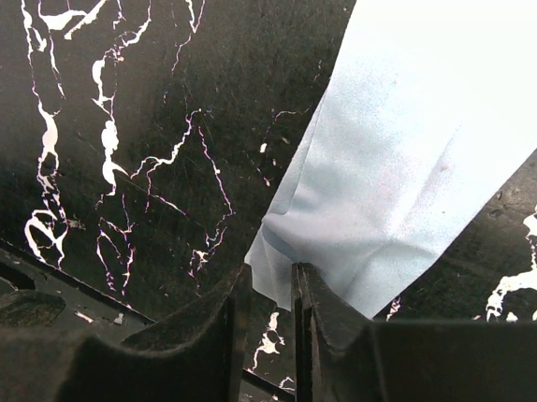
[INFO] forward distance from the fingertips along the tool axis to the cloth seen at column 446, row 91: 2 centimetres
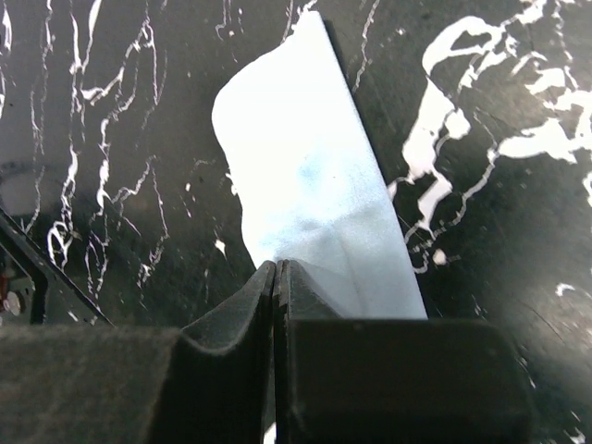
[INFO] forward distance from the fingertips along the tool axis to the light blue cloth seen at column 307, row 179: 2 centimetres
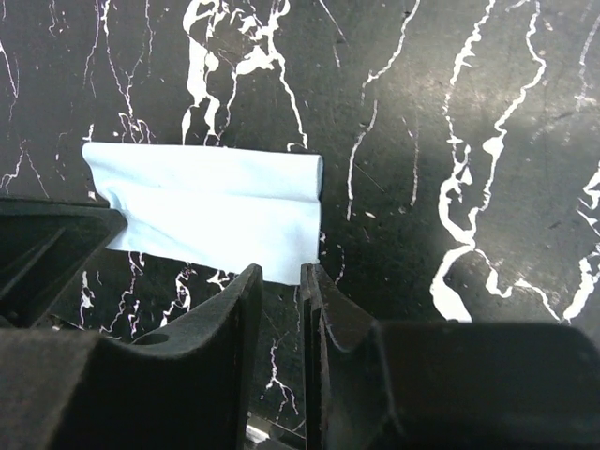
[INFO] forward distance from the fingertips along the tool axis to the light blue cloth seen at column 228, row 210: 5 centimetres
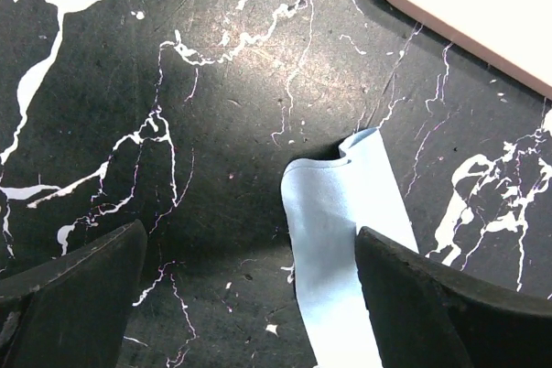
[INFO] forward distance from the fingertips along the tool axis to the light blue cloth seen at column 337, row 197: 2 centimetres
